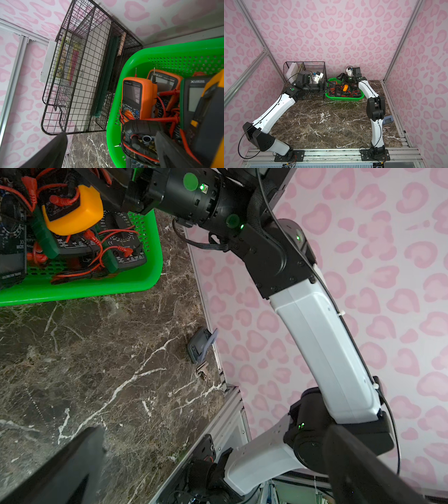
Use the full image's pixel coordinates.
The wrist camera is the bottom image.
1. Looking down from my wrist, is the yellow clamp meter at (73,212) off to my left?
yes
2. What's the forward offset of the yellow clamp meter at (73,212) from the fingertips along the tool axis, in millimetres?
216 mm
